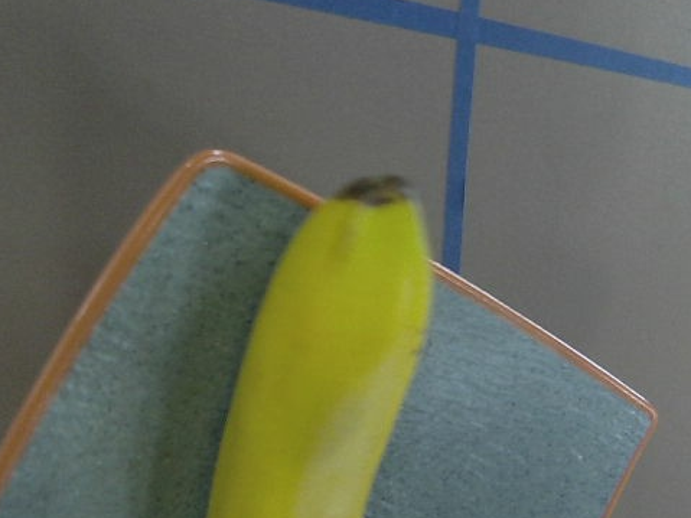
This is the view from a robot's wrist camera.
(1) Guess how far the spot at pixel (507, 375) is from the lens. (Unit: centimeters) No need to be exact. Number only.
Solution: 23
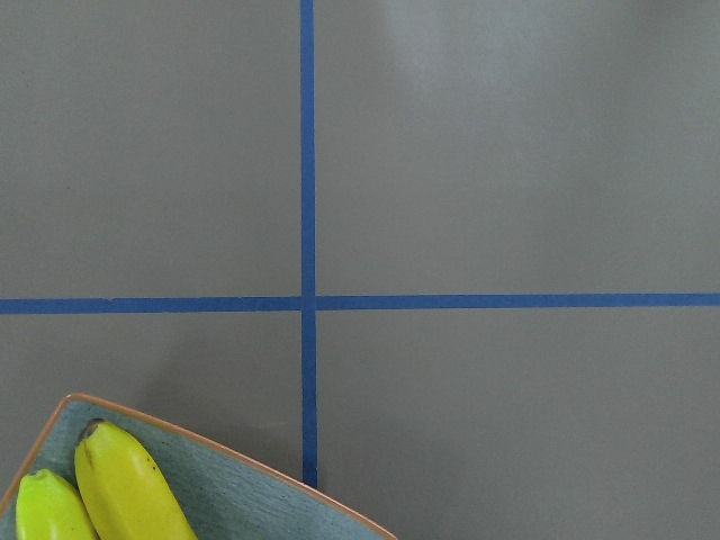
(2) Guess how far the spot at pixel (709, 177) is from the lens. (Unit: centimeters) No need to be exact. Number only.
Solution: 43
